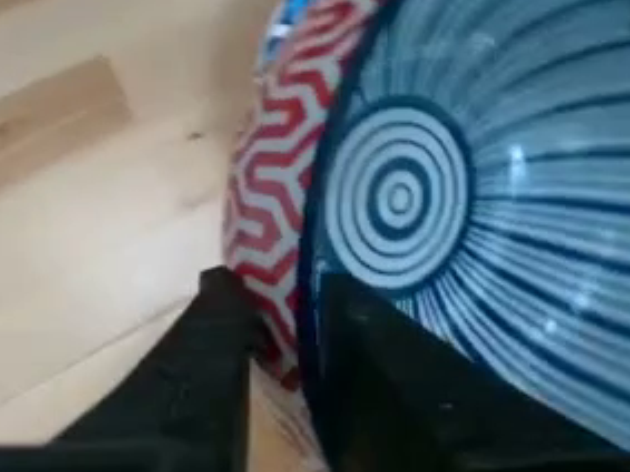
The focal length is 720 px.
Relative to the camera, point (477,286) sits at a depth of 17.6 cm.
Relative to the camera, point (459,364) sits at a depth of 7.9 cm.
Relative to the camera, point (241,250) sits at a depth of 10.3 cm.
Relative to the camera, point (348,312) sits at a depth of 9.1 cm.
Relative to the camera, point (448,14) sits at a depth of 14.6 cm.
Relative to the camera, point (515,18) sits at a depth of 15.6 cm.
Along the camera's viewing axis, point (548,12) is 15.8 cm out.
